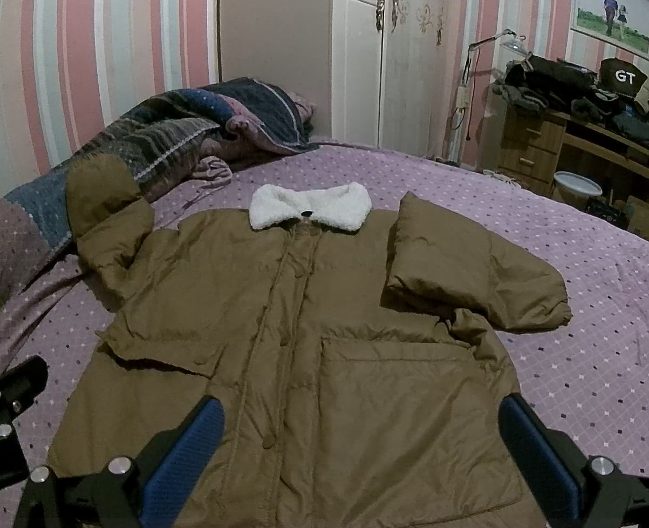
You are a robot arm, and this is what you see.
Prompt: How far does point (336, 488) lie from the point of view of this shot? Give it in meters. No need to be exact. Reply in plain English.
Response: The depth is 0.23 meters.

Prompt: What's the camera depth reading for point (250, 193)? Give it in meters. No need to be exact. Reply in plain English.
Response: About 0.83 meters from the camera.

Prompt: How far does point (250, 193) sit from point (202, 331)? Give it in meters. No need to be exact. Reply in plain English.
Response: Just about 0.50 meters.

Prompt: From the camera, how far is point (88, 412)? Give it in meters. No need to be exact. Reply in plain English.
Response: Roughly 0.29 meters.

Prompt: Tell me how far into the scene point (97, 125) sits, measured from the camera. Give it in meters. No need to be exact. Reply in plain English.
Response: Estimated at 0.90 meters.

